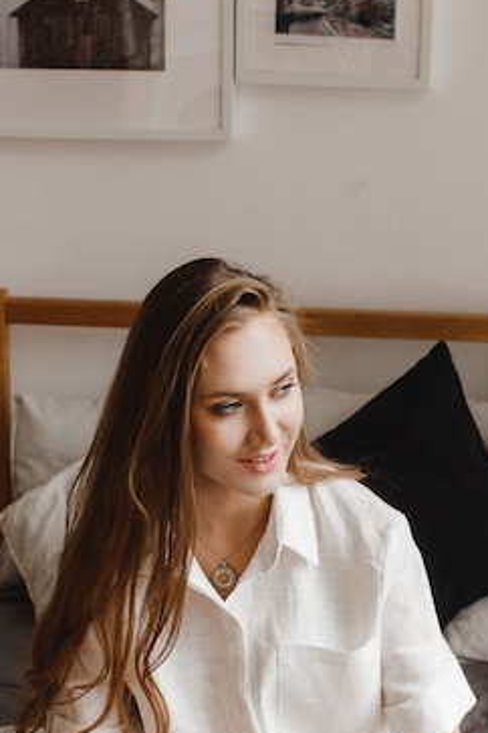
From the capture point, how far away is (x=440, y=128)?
2.71 m

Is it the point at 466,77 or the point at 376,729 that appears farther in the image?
the point at 466,77

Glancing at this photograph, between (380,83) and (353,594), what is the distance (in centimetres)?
131

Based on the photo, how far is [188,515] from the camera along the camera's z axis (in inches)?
60.0

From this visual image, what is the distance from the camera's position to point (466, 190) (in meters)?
2.73

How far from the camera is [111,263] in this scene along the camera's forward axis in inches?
111

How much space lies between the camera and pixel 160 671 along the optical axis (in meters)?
1.53

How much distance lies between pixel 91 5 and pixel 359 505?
139cm

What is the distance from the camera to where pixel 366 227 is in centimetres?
275

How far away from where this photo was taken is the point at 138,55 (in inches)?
107

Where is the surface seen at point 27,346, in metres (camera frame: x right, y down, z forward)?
(-0.38, -0.04, 2.84)

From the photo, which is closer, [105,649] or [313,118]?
[105,649]

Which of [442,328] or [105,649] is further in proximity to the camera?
[442,328]

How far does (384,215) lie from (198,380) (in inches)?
51.5

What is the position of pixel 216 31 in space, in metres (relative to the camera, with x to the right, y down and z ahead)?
(-0.04, -0.55, 2.70)

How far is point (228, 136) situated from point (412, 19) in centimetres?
36

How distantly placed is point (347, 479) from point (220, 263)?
0.92 feet

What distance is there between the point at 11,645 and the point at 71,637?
0.79 metres

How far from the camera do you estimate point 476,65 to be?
2689 mm

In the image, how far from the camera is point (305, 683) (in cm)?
154

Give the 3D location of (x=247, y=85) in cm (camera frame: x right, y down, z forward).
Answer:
(1, -47, 272)
